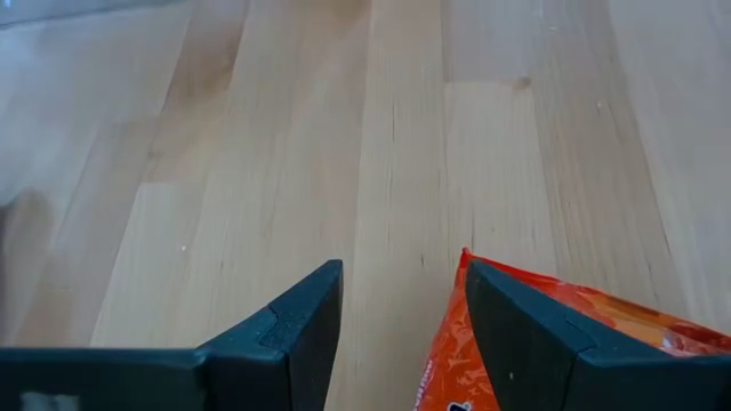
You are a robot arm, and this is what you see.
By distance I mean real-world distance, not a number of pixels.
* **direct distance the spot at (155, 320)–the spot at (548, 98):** 24 cm.
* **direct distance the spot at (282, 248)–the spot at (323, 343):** 12 cm.
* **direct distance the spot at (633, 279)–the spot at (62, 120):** 37 cm.
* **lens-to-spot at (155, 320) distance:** 19 cm.
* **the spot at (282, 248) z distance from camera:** 20 cm.
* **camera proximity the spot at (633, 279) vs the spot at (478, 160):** The spot at (633, 279).
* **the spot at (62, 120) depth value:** 27 cm.
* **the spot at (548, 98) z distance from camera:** 20 cm.
